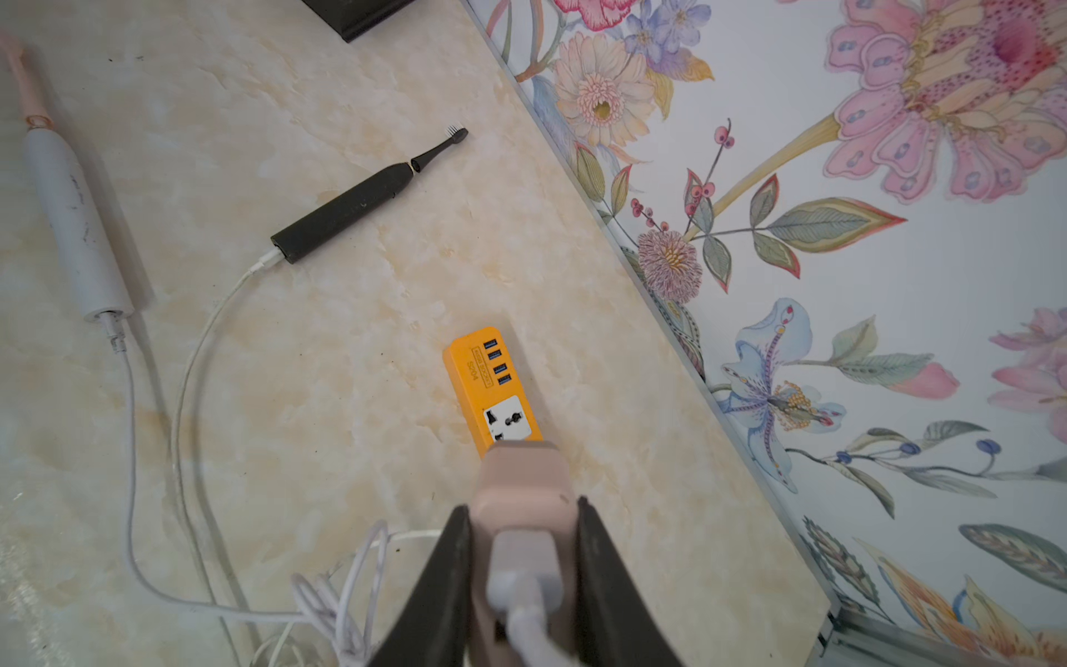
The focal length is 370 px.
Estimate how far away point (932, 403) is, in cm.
31.2
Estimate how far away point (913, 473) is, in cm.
34.7
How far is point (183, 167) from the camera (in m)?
0.301
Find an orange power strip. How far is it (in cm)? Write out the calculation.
Position in the image: (487, 383)
Edges: (461, 404), (520, 381)
Apparent size = √((520 - 461)² + (404 - 381)²) = 63 px
Real size ≈ 5.4 cm
Depth = focal length × real size / apparent size = 370 × 5.4 / 63 = 31.7 cm
